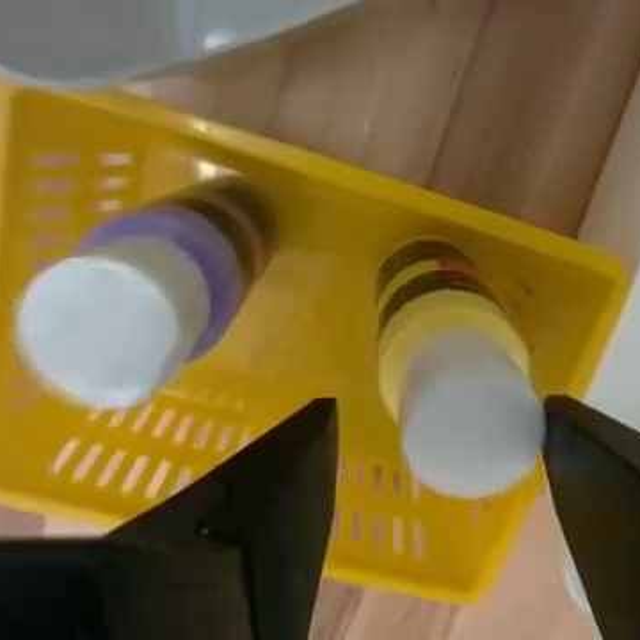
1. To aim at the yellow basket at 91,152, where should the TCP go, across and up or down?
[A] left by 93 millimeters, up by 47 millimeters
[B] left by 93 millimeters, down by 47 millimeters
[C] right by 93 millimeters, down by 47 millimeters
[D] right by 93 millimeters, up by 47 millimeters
[A] left by 93 millimeters, up by 47 millimeters
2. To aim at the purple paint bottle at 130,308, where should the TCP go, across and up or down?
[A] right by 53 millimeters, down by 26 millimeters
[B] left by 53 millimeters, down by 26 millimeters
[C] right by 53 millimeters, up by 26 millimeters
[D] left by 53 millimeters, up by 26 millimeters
[D] left by 53 millimeters, up by 26 millimeters
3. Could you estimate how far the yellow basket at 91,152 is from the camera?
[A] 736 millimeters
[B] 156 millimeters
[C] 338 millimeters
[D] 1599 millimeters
[B] 156 millimeters
